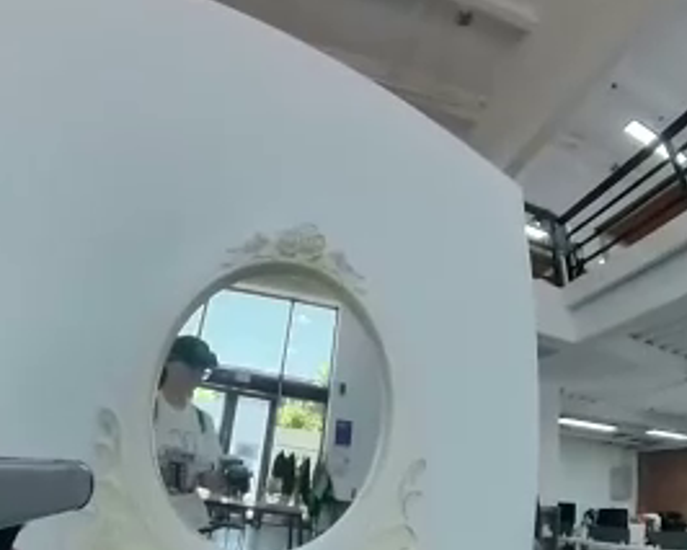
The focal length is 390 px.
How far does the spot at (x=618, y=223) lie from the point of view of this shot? Around 300.6 centimetres
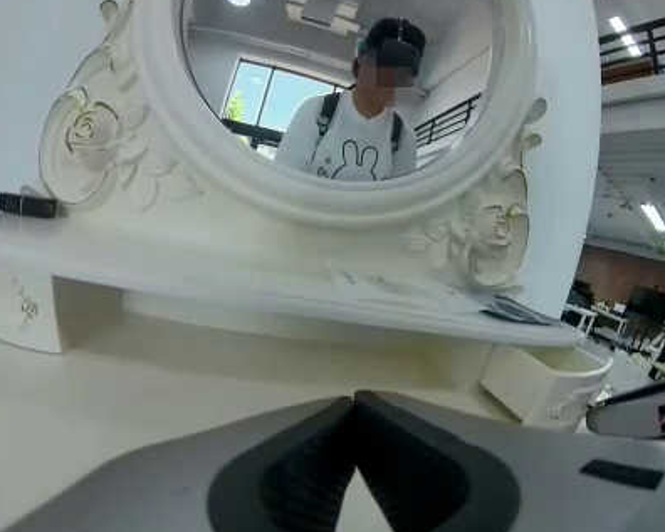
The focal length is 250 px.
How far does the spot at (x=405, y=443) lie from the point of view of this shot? Around 6.4 centimetres
